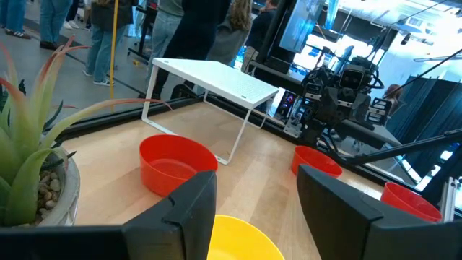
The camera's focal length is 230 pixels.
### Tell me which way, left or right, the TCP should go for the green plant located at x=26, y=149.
left

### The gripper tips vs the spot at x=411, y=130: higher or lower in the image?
lower

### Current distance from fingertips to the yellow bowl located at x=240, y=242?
18.8 cm

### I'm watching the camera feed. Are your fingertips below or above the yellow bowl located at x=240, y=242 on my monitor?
above

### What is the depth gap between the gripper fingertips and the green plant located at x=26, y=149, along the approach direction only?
5.4 cm

